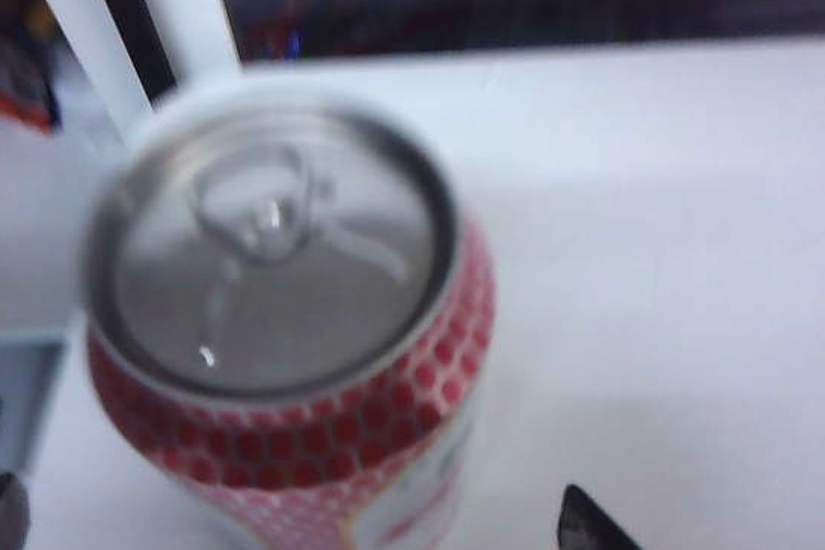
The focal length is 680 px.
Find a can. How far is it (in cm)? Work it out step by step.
Pixel: (285, 351)
Endpoints: (85, 291), (478, 378)
Span in pixels = √((478 - 85)² + (378 - 291)²) = 403 px
Actual span ≈ 5.9 cm
Depth = focal length · actual span / span in pixels = 680 · 5.9 / 403 = 10.0 cm
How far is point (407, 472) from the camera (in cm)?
10.4
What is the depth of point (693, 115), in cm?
25.7
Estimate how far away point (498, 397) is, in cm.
19.9
